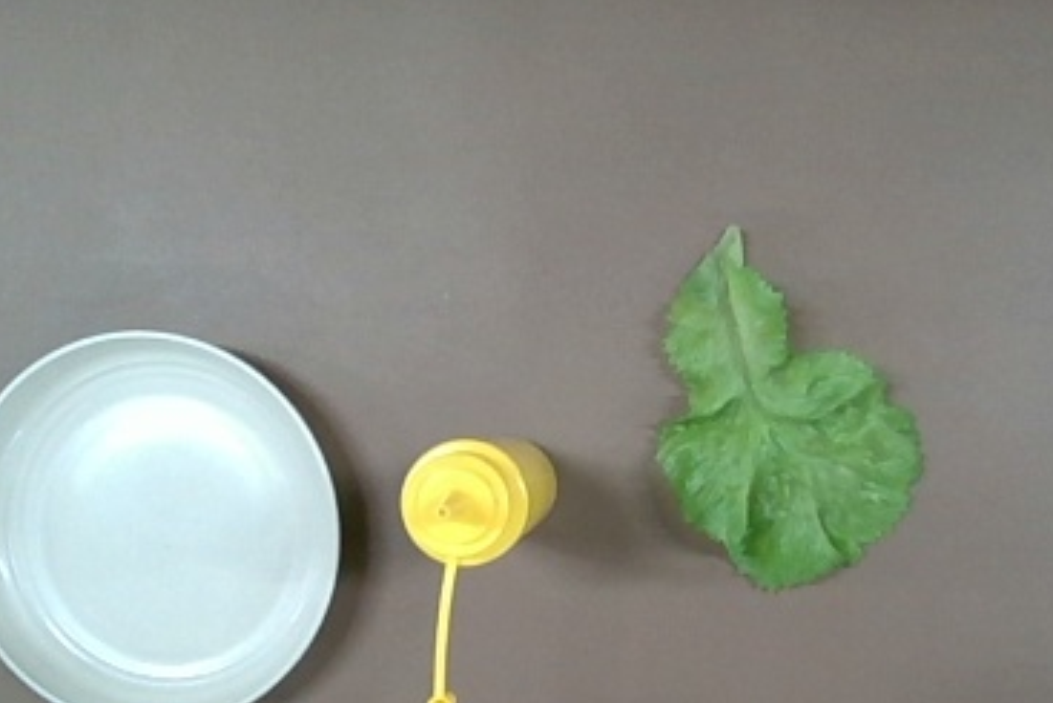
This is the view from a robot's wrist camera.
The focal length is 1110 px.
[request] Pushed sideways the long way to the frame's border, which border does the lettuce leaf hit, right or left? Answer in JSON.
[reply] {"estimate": "left"}
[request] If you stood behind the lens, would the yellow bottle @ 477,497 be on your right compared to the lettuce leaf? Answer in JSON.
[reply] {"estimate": "no"}
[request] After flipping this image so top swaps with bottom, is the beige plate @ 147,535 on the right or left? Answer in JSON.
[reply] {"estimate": "left"}
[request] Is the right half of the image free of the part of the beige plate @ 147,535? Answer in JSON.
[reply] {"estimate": "yes"}
